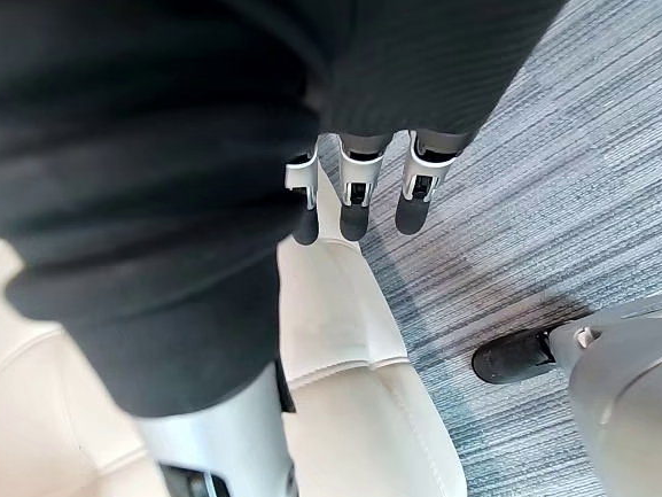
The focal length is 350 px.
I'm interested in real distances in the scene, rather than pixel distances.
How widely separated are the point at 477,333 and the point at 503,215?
0.190 m

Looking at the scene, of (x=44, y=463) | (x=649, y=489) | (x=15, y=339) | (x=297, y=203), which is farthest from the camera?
(x=15, y=339)

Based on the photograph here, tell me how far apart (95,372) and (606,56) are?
707mm

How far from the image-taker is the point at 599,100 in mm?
516

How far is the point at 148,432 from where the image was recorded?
63 mm

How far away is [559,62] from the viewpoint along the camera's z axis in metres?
0.546

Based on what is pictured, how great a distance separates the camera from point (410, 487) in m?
0.338

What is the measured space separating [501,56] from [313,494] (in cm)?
29.8

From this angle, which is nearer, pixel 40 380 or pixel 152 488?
pixel 152 488

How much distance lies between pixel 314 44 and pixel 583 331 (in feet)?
1.492

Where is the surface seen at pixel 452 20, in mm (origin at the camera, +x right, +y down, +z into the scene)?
(21, -40, 63)

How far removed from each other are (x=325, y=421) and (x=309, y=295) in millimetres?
125

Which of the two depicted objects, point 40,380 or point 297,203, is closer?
point 297,203

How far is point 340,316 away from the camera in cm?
40.3

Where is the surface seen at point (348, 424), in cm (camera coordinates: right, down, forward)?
(1.6, 16.0, 31.0)

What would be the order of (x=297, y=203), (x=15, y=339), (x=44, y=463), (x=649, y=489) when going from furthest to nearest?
(x=15, y=339) > (x=44, y=463) > (x=649, y=489) > (x=297, y=203)

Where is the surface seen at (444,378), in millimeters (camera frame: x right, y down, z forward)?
(185, 212, 560)

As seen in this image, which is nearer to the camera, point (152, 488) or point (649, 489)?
point (649, 489)

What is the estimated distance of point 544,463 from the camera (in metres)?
0.491

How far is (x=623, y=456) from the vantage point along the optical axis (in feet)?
0.645

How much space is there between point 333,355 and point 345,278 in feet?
0.491

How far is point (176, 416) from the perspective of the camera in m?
0.061

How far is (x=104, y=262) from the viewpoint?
0.051m
